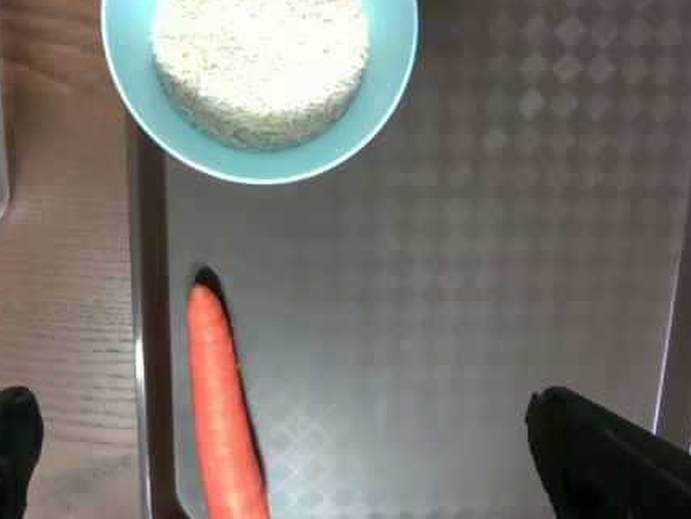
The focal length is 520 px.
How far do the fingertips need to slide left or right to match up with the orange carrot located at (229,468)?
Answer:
I'd say 0.028m to the left.
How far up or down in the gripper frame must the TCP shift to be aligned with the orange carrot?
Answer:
That's 0.141m down, gripper frame.
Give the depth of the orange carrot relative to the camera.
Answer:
Estimated at 0.250m.
